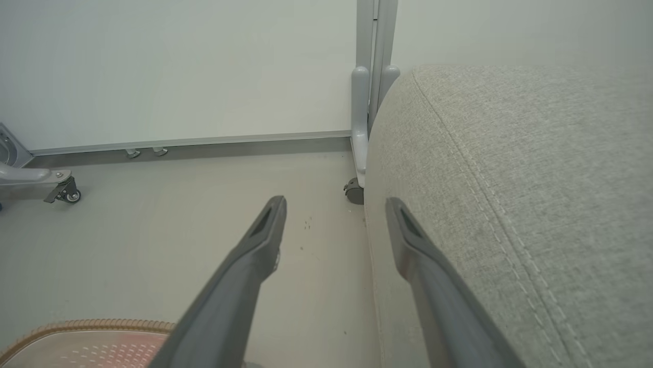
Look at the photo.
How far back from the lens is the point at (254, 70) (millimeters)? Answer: 546 mm
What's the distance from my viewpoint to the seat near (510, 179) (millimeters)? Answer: 139 mm
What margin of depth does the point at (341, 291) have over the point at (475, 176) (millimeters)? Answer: 273 mm
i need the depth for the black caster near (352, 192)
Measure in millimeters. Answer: 550 mm
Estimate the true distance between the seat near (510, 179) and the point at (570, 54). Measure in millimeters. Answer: 641 mm
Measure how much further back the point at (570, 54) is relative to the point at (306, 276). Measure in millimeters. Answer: 69 mm
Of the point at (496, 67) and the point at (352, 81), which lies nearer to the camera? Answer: the point at (496, 67)
